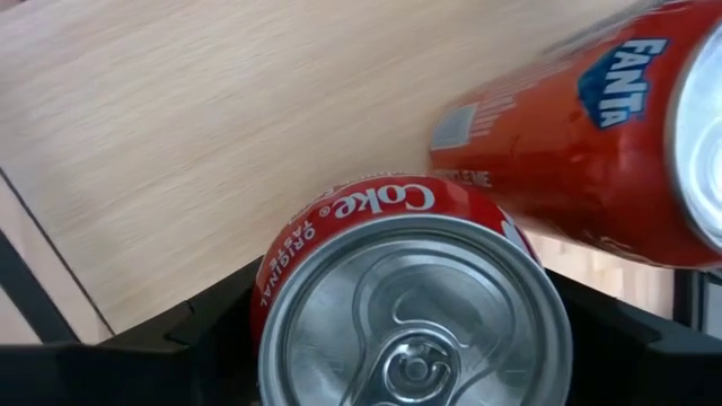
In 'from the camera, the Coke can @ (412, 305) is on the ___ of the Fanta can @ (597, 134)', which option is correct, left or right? left
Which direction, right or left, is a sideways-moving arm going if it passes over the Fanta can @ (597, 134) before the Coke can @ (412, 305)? left
